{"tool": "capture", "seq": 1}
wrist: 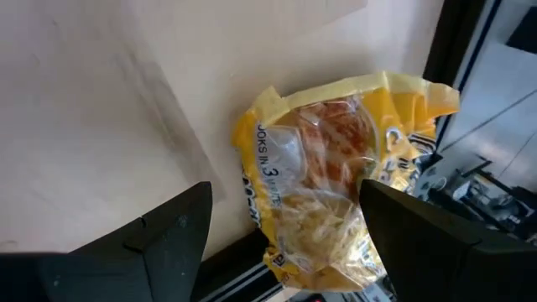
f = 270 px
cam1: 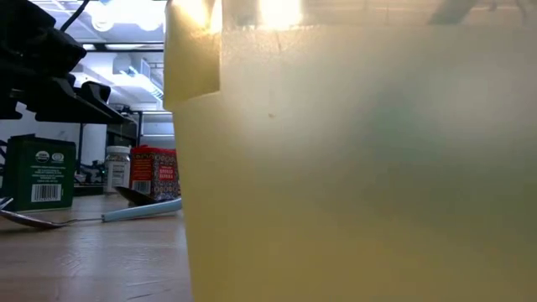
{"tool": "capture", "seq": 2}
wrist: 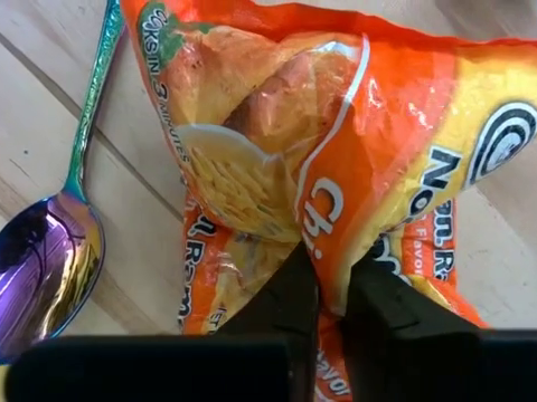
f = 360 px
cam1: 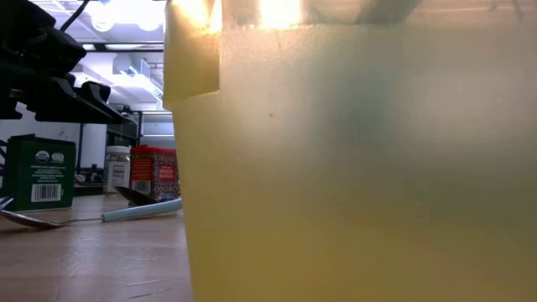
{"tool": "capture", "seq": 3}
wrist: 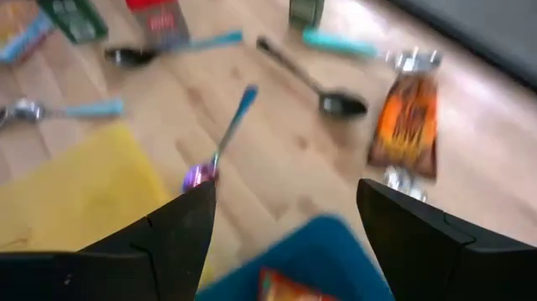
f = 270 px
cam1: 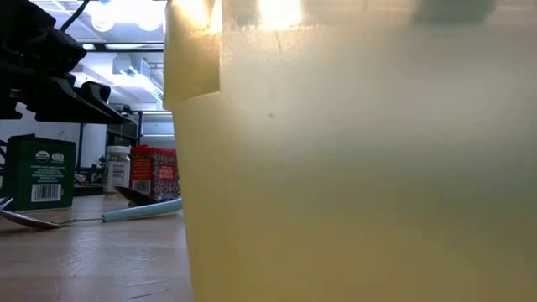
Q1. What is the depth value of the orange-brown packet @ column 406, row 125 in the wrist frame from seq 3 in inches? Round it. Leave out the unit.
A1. 13

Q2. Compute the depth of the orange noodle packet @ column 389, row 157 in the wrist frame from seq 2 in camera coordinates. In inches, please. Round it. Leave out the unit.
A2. 3

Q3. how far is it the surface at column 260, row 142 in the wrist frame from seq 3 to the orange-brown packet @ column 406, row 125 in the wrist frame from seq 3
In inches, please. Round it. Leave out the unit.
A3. 7

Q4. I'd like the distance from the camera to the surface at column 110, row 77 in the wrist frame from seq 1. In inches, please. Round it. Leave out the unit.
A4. 3

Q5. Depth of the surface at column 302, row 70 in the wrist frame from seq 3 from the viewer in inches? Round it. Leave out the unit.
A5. 15

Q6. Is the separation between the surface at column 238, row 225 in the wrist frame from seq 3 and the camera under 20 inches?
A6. yep

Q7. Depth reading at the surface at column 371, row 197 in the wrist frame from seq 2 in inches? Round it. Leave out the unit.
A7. 3

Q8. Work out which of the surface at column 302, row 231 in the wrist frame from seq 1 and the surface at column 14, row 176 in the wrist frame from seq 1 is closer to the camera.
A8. surface at column 14, row 176 in the wrist frame from seq 1

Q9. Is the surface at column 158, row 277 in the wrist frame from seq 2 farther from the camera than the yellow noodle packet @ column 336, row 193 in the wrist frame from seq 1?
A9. yep

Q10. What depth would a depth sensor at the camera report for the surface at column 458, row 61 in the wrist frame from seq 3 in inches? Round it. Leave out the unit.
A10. 15

